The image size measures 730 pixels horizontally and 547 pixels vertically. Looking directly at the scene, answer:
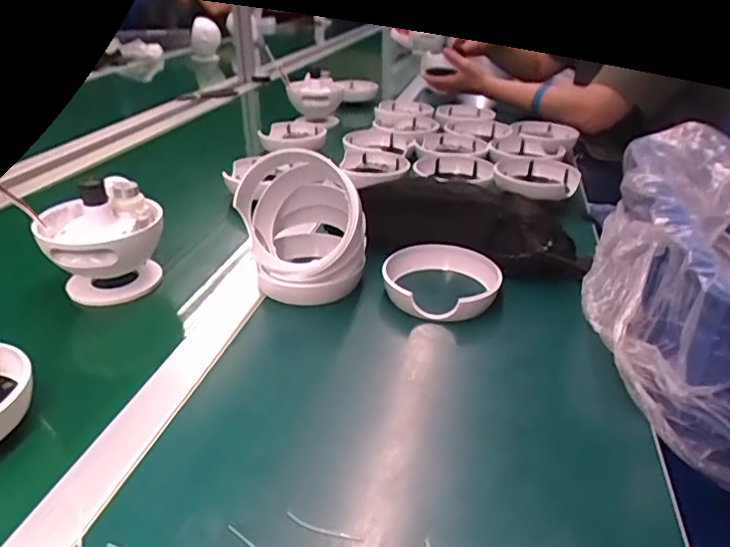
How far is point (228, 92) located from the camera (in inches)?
57.55

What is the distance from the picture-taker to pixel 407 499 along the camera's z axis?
350mm

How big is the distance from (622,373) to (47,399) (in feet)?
1.773

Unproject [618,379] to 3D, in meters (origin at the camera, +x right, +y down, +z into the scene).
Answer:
(0.194, 0.081, 0.431)

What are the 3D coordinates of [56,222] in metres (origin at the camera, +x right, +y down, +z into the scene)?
(-0.318, -0.053, 0.577)

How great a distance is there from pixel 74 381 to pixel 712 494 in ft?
1.883

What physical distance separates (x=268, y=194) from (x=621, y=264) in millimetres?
351

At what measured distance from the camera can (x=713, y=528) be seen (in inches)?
15.11

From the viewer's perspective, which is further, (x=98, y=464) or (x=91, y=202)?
(x=91, y=202)

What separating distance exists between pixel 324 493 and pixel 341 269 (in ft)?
0.735

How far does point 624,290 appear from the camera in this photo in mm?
466

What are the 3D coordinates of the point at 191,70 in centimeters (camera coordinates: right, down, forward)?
(-63.7, -74.6, 205.6)

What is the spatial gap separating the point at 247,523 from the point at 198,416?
0.110 m

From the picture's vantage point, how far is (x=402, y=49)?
2371mm

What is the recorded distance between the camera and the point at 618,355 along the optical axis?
43.4 cm

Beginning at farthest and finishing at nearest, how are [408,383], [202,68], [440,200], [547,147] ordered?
[202,68], [547,147], [440,200], [408,383]

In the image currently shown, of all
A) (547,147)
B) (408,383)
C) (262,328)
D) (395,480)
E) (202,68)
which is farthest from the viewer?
(202,68)

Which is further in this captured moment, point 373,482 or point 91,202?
point 91,202

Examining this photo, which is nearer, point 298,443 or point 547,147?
point 298,443

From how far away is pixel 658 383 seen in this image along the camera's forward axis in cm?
41.7

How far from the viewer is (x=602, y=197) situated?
4.454ft

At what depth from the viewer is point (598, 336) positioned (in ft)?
1.484

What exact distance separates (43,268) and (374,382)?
36.6 centimetres
